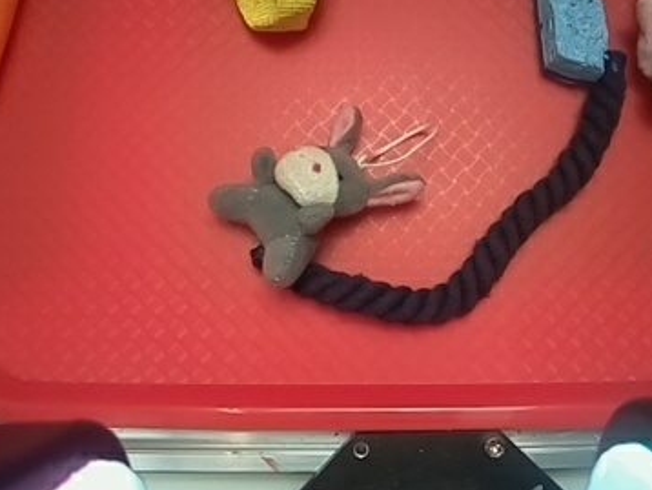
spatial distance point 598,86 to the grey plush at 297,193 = 15.8 cm.
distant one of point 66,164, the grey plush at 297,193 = Point 66,164.
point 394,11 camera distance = 29.9 cm.
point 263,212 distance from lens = 26.0 cm.
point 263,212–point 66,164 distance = 11.2 cm.
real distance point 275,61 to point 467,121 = 9.9 cm.
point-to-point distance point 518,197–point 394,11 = 11.2 cm.
